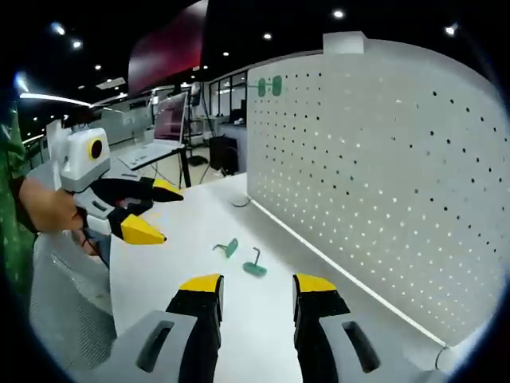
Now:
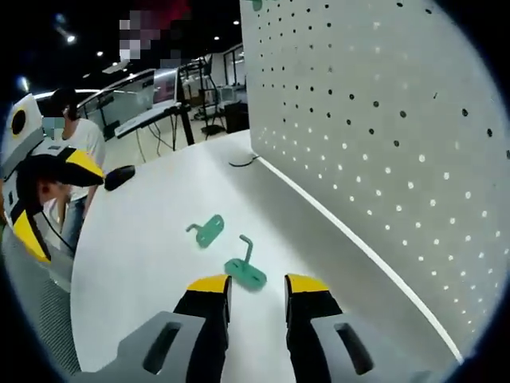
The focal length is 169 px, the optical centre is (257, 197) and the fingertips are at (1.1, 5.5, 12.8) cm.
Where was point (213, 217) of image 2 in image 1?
[233, 239]
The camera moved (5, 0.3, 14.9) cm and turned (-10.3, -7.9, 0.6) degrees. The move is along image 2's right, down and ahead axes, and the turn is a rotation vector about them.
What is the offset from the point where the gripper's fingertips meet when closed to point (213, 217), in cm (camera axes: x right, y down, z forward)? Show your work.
Same point in image 1: (233, 239)
Lens distortion: small
Without the rotation = (233, 239) rotated by (10.3, 7.9, -0.6) degrees = (257, 208)
Disparity in x = 257 − 213 = 44 px
Pixels from centre = 257 − 257 = 0 px
Depth = (focal length × move right − pixels from centre × move ahead) ÷ disparity = (169 × 5 − 0 × 14.9) ÷ 44 = (845 − 0) ÷ 44 = 845 ÷ 44 = 19.2 cm
Right of the camera ≈ -5.1 cm
Down from the camera ≈ 2.4 cm
Offset = (right, down, depth) − fingertips = (-5.1, 2.4, 19.2) − (1.1, 5.5, 12.8) = (-6.2, -3.1, 6.4) cm
Is that point where the fingertips would close? no
